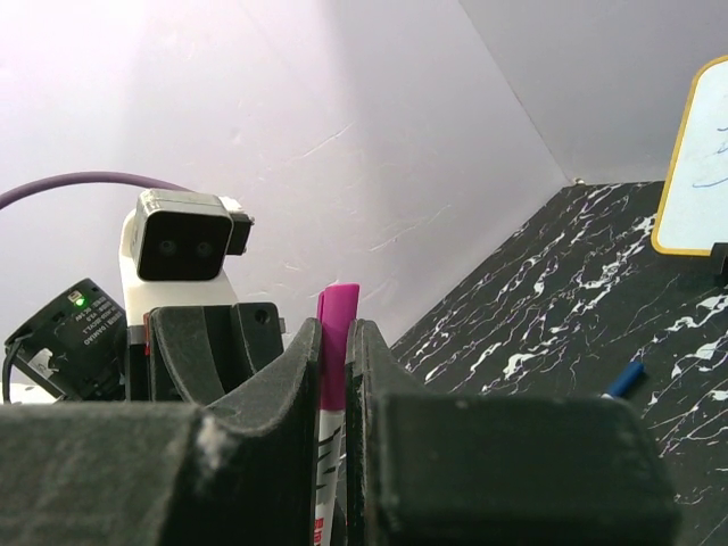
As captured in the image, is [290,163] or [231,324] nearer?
[231,324]

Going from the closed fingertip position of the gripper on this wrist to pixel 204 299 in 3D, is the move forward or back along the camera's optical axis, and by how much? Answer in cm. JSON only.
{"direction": "forward", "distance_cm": 8.1}

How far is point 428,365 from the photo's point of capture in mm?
633

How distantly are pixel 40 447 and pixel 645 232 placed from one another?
25.44 inches

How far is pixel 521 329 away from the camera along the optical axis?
562mm

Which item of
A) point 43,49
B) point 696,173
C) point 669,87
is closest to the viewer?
point 696,173

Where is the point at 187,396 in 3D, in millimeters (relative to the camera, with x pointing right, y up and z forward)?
(-72, -48, 181)

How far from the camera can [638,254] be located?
0.53 m

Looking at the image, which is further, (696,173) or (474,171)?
(474,171)

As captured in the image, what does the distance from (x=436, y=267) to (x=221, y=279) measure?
0.59 metres

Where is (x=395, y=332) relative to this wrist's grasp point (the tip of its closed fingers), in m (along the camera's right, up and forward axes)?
(0.060, -0.079, 0.622)

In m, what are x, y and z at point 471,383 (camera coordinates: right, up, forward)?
(0.129, -0.129, 0.540)

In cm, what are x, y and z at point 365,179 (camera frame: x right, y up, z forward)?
(0.1, 16.1, 73.6)

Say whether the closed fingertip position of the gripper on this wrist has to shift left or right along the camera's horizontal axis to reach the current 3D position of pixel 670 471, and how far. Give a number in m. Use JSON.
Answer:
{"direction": "right", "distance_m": 0.030}

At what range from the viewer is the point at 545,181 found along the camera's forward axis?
82.3 cm

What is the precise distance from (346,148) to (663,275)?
0.47 meters

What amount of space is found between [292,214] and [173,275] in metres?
0.50

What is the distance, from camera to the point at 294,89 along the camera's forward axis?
0.69 metres

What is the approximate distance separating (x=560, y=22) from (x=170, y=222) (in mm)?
632

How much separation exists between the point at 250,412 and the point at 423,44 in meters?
0.78

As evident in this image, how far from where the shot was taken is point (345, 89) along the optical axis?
2.319ft

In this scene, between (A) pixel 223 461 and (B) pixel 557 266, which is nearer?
(A) pixel 223 461

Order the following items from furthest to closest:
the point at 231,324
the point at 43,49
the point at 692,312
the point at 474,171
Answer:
the point at 474,171 > the point at 43,49 > the point at 692,312 > the point at 231,324

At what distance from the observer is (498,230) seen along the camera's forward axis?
80.7cm

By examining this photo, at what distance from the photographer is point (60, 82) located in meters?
0.60

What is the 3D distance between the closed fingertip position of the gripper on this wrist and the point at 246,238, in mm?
115

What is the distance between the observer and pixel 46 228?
0.62m
